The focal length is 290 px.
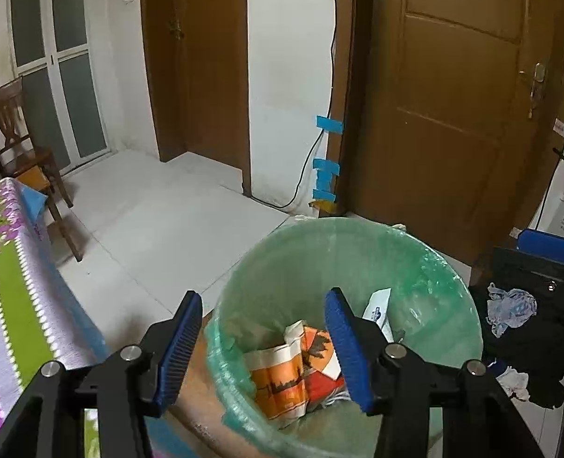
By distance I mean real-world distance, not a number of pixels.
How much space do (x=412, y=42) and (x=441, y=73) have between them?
6.80 inches

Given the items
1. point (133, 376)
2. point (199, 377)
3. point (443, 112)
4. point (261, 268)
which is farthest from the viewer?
point (443, 112)

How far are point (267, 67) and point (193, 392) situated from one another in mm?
1221

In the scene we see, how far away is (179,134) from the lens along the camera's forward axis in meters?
1.974

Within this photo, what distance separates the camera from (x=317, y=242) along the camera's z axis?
0.320 metres

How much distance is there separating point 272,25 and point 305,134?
0.515m

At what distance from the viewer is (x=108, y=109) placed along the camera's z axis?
1.918m

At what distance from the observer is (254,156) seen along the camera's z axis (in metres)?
1.447

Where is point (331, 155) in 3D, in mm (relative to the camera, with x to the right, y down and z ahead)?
(213, -310, 1180)

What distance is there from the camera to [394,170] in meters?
1.268

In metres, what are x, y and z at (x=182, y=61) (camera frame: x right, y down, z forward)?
(-0.662, -1.146, 1.625)

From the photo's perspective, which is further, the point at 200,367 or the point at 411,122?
the point at 411,122

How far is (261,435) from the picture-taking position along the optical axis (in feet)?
0.476

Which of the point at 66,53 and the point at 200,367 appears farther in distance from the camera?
the point at 66,53

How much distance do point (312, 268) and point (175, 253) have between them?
108.2 centimetres

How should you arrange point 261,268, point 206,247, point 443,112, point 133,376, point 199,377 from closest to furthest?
1. point 133,376
2. point 261,268
3. point 199,377
4. point 443,112
5. point 206,247

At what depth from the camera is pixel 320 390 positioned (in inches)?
10.73

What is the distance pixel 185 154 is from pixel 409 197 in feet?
5.313

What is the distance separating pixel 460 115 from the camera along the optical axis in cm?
95.2

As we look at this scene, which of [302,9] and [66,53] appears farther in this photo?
[66,53]

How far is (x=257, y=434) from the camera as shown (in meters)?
0.147

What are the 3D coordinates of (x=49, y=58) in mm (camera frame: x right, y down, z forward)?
(-1706, -1289, 1301)

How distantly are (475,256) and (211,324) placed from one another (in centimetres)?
143.8
